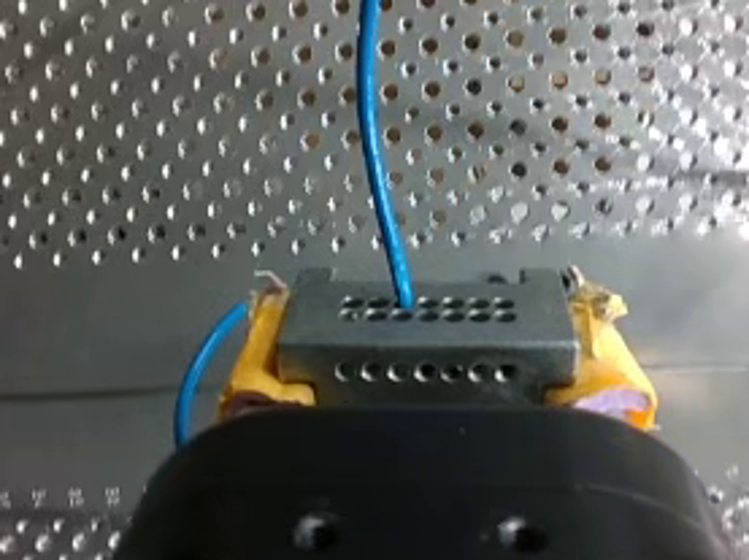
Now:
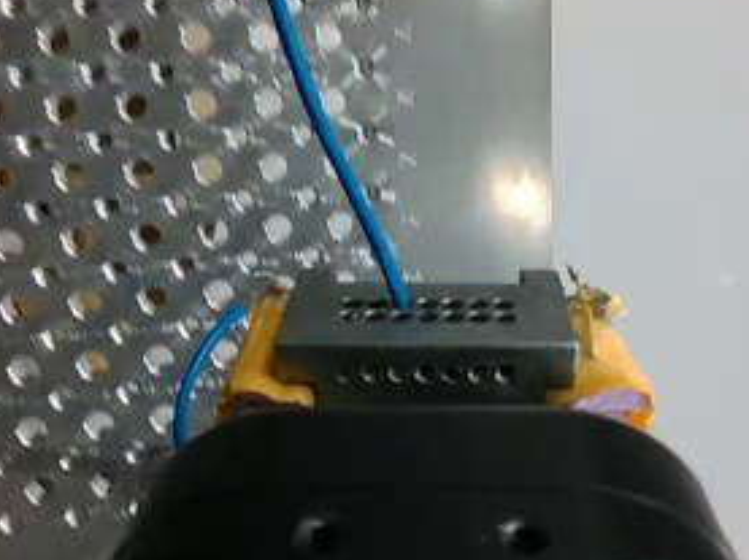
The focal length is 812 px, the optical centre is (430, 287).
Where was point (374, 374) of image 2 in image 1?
moved
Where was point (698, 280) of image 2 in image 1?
out of view
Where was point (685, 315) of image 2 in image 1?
out of view
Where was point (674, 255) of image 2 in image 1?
out of view
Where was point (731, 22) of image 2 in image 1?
out of view
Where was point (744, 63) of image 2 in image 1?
out of view
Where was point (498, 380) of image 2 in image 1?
moved
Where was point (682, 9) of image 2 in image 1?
out of view
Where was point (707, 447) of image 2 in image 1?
out of view
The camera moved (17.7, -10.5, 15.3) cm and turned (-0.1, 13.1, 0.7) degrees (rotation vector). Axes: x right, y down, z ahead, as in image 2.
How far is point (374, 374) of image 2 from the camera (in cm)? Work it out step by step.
Match in image 1: it moved, so can't triangulate
Estimated depth ≈ 11.9 cm
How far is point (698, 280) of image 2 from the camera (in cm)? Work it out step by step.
Match in image 1: out of view, so can't triangulate
Estimated depth ≈ 32.6 cm
